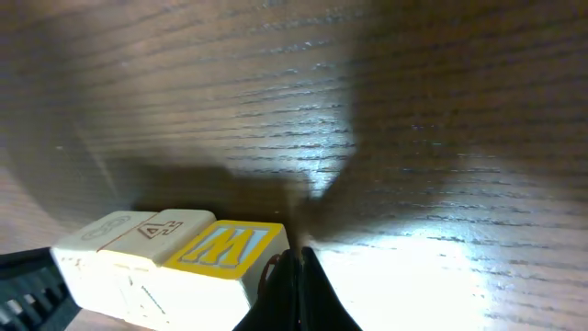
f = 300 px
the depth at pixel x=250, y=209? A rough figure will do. Depth: 11 centimeters.
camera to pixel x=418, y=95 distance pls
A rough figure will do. 8 centimeters or so.
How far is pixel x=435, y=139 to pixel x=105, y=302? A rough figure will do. About 12 centimeters.
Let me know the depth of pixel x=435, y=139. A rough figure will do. Approximately 8 centimeters.
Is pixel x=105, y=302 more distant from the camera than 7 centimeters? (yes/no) Yes
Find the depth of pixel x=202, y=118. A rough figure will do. Approximately 11 centimeters.
